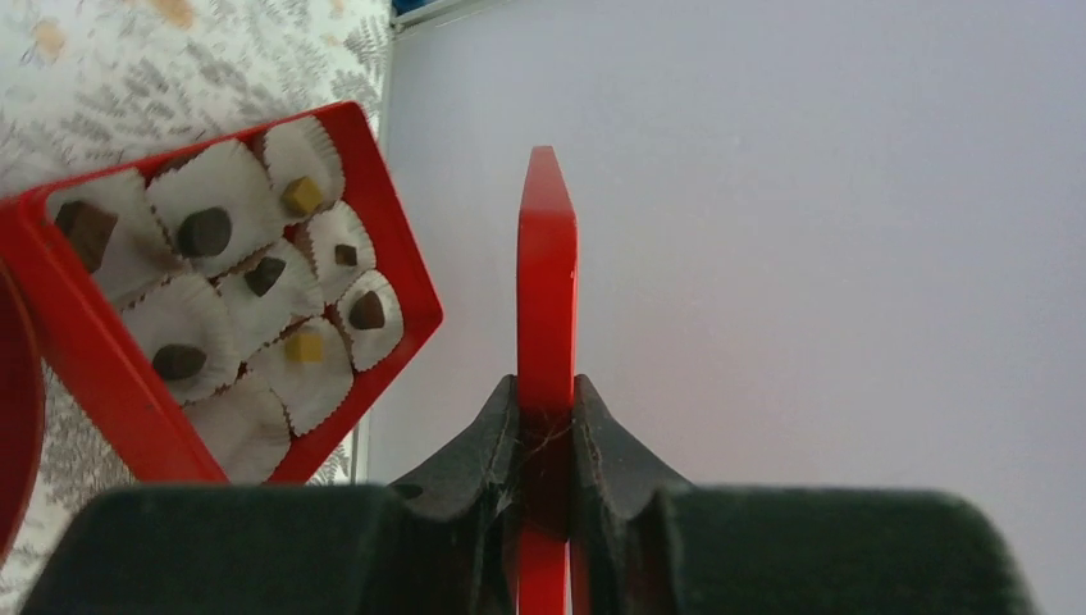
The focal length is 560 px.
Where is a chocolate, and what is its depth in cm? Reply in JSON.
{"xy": [205, 229], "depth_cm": 34.3}
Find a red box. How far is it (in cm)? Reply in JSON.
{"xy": [92, 352], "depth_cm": 25.7}
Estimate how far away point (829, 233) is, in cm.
44.0
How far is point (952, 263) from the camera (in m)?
0.402
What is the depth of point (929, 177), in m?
0.421
